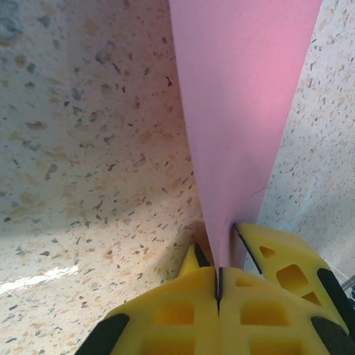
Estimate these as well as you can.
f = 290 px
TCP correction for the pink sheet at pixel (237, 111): 0.3 in right, then 1.7 in up
